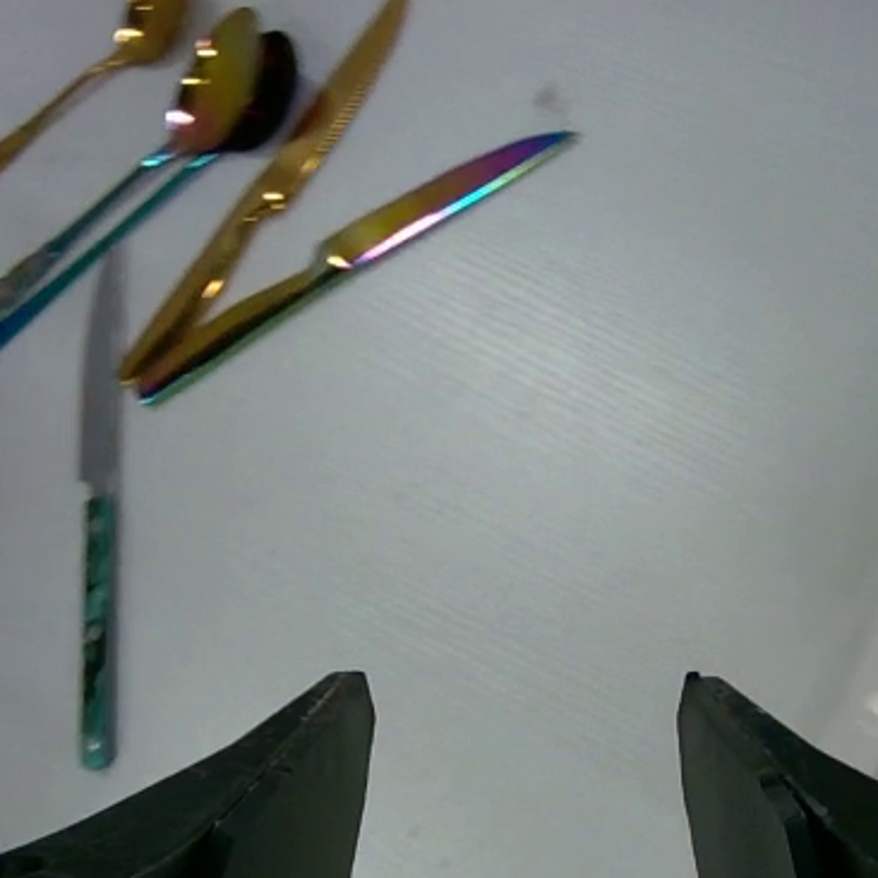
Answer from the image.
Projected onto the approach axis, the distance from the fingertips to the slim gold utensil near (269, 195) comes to 30.8 centimetres.
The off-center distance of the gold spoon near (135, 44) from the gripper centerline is 18.0 centimetres to the left.
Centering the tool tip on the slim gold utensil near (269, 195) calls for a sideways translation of 11.1 centimetres to the left.
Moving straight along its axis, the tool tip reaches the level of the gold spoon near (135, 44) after 38.0 centimetres.
